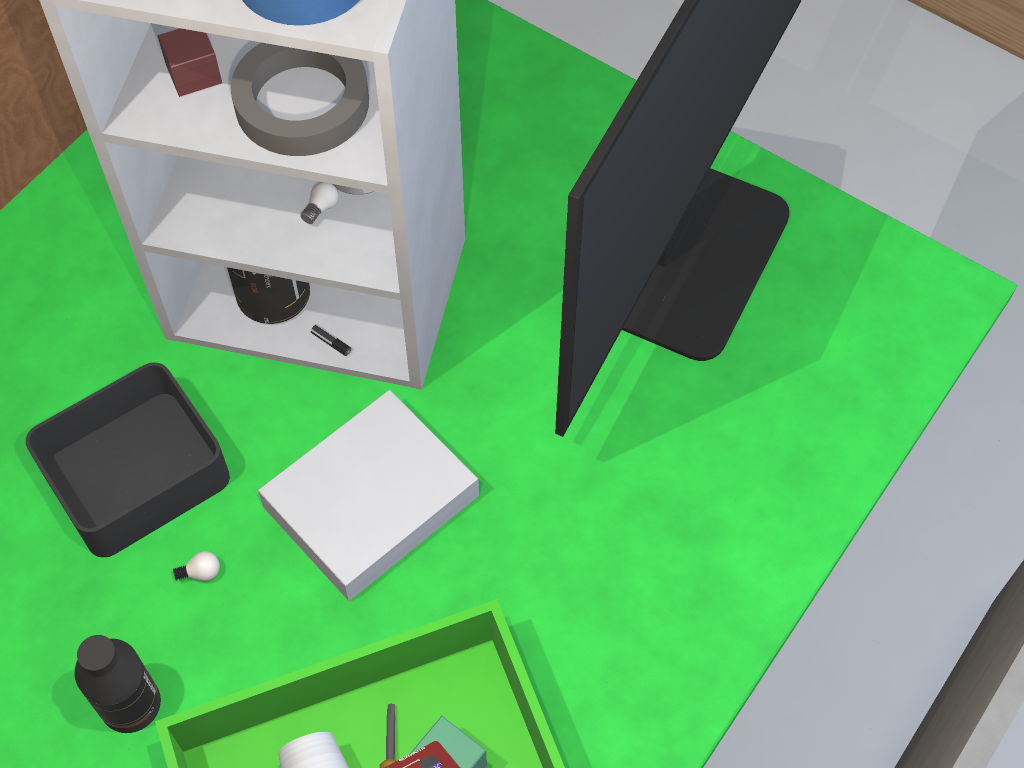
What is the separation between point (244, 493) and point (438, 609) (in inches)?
8.58

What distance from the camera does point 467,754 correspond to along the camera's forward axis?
1290mm

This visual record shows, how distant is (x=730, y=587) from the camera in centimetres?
141.8

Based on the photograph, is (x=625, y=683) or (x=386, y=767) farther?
(x=625, y=683)

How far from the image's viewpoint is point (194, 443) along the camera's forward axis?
4.874ft

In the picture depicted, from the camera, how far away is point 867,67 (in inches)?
100.95

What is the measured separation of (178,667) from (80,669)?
127mm

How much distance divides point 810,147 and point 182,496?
1.40m

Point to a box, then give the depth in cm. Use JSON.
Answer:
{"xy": [369, 494], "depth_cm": 142.1}

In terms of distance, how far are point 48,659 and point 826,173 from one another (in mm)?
1520

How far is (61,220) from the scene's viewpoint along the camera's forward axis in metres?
1.62

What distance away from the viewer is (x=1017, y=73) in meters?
2.56

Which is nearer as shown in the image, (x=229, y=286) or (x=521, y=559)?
(x=521, y=559)

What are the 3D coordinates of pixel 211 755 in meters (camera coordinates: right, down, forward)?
(-0.258, 0.319, 1.338)

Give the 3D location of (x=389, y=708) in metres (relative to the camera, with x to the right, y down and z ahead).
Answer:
(-0.106, 0.281, 1.351)

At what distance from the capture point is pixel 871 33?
260.0cm

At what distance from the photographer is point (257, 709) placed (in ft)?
4.33

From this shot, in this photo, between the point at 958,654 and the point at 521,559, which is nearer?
the point at 521,559

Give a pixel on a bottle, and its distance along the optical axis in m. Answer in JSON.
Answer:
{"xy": [116, 683], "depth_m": 1.266}
